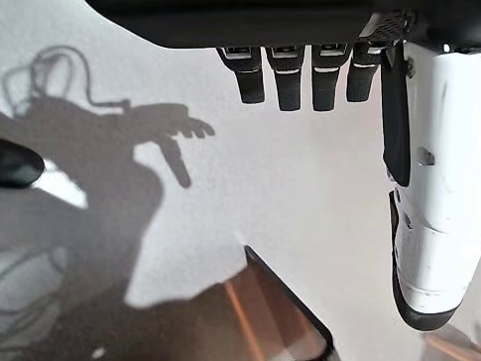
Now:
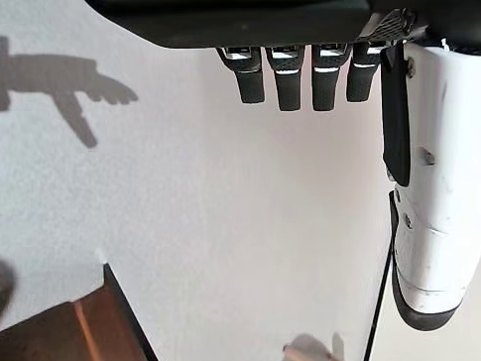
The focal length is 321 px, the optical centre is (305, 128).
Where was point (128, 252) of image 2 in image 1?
[261, 235]
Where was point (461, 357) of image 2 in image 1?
out of view
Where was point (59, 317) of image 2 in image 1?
[214, 297]
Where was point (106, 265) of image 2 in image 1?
[246, 246]
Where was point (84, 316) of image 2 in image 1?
[235, 295]
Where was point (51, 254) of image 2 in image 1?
[201, 238]
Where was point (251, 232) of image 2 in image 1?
[367, 214]
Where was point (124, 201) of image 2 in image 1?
[250, 188]
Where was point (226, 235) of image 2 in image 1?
[344, 217]
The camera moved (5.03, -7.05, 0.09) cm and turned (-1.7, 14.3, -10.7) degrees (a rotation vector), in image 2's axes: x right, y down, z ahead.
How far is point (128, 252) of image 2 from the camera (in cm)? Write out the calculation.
Match in image 1: (261, 235)
Lens distortion: small
Corrected for the turn = (261, 235) rotated by (1.7, -14.3, 10.7) degrees = (156, 214)
Disparity in y = 214 - 252 = -38 px
Pixels from centre = 214 - 128 = 86 px
Depth = (focal length * move down - pixels from centre * move ahead) / disparity = (321 * (-7.05) - 86 * 0.09) / (-38) = (-2263.05 - 7.74) / (-38) = -2270.79 / (-38) = 59.8 cm
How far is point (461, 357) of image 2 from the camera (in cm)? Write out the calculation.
Match in image 1: out of view, so can't triangulate
Estimated depth: about 113.7 cm
